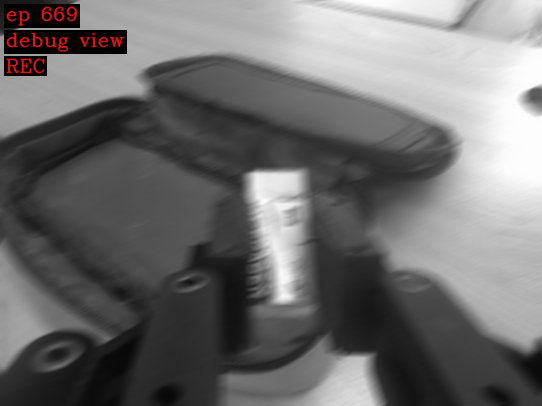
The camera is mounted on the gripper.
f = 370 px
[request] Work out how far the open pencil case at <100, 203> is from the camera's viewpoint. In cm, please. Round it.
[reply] roughly 22cm
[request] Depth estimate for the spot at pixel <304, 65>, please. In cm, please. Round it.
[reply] roughly 34cm
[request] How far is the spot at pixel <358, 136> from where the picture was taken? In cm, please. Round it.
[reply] roughly 20cm
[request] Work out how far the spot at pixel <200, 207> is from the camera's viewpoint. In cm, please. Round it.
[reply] roughly 22cm
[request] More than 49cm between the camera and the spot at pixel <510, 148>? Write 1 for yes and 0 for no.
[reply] 0
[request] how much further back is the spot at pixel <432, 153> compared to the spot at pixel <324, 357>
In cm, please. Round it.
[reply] roughly 4cm
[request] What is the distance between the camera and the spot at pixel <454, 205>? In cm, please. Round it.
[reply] roughly 23cm
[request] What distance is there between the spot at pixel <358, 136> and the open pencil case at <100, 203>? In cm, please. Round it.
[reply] roughly 16cm
